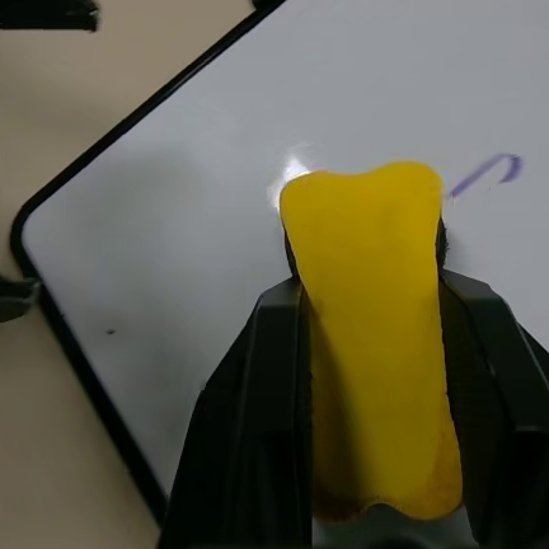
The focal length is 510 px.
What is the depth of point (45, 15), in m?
0.110
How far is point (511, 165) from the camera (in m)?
0.121
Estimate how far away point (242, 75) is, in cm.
14.8
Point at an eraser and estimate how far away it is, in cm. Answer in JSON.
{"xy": [374, 313], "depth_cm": 9.2}
